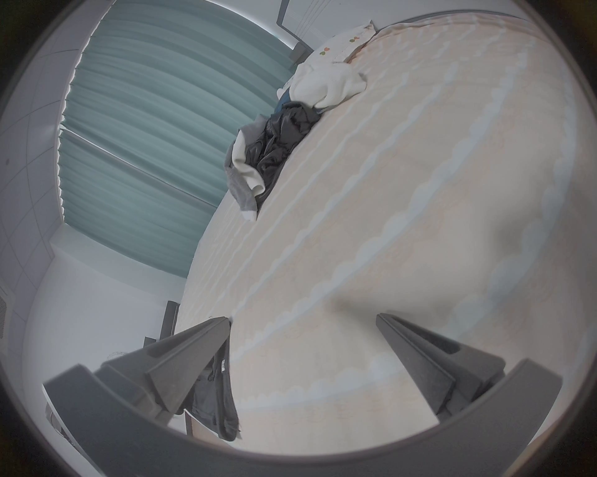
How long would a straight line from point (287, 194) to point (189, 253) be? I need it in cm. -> 245.6
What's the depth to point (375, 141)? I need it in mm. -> 160
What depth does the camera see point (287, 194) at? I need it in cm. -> 28.3
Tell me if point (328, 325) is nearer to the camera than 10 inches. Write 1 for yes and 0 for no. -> 1
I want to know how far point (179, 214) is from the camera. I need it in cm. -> 167.0
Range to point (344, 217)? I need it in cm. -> 15.6
